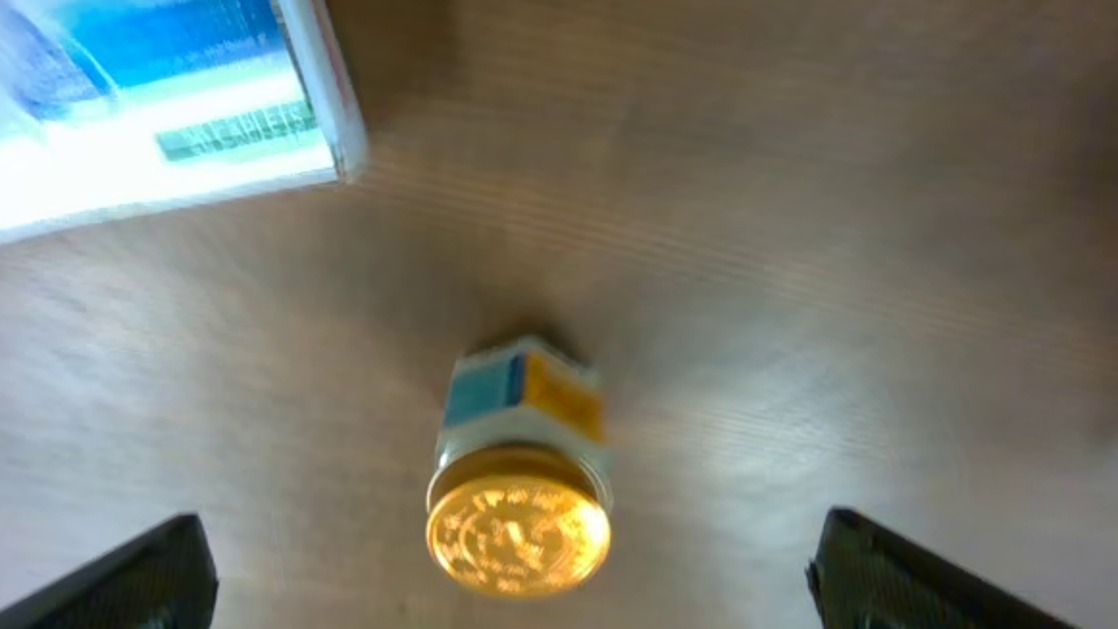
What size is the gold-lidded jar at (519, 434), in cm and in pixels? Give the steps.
Real span ≈ 6.2 cm
Opposite edges: (519, 341), (519, 597)
Span in pixels = 597 - 341 = 256 px
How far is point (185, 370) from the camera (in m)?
0.179
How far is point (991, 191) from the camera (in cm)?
14.4
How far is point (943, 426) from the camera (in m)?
0.179
